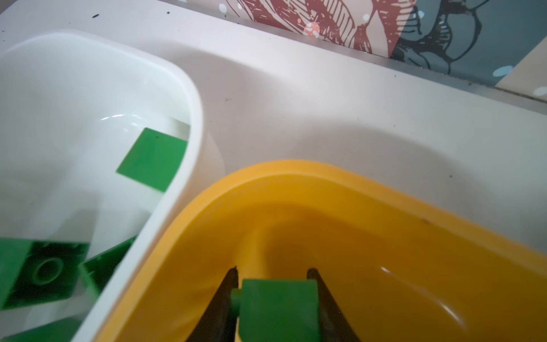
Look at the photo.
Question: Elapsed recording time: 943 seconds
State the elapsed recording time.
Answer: 943 seconds.

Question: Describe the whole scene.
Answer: A dark gripper holds a green block over a yellow-orange container. Beside it on the left is a white container with several green blocks inside. Both sit on a pale surface, with a patterned, illustrated material along the top edge of the view.

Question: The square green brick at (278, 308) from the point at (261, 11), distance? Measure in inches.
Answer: 10.5 inches

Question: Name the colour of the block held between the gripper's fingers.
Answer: Green.

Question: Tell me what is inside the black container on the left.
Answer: The container on the left is white, not black; it holds green blocks.

